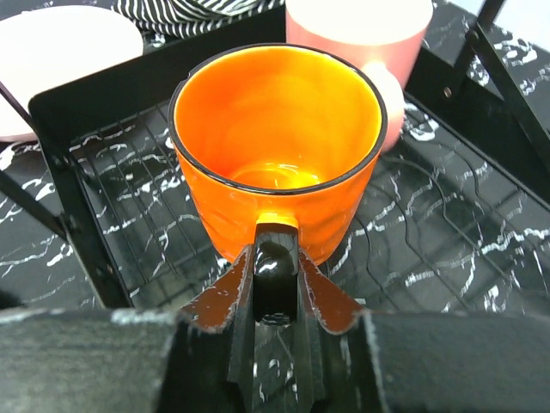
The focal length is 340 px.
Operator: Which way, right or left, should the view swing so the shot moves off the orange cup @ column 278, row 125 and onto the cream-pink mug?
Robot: right
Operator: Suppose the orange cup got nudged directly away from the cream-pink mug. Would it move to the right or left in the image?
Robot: left
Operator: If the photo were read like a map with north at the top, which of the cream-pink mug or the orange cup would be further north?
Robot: the cream-pink mug
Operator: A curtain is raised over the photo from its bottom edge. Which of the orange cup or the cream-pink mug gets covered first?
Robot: the orange cup
